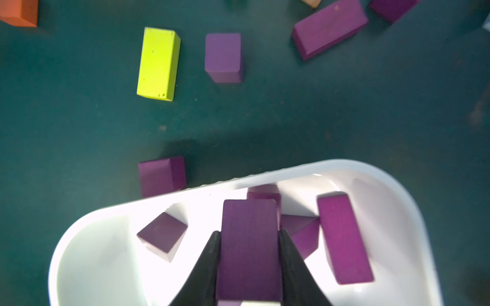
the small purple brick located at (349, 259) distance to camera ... 14 centimeters
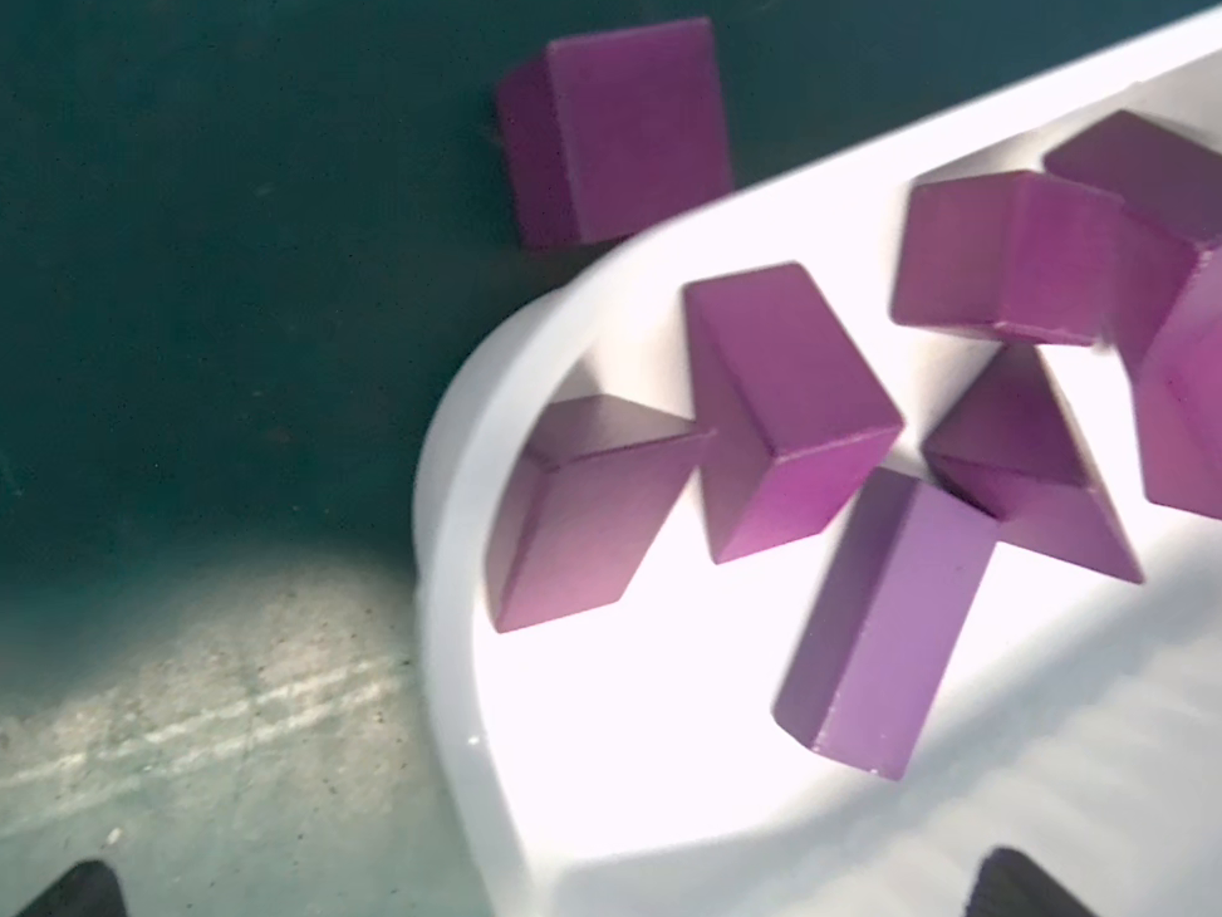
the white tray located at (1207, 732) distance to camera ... 20 centimeters
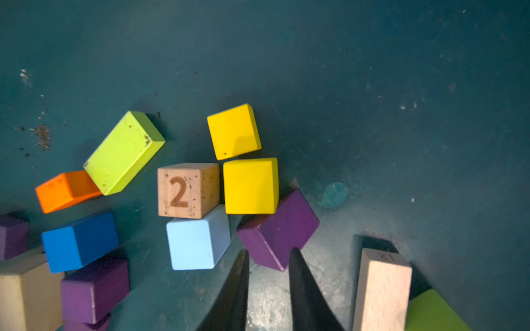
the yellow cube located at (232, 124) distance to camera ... 12 centimeters
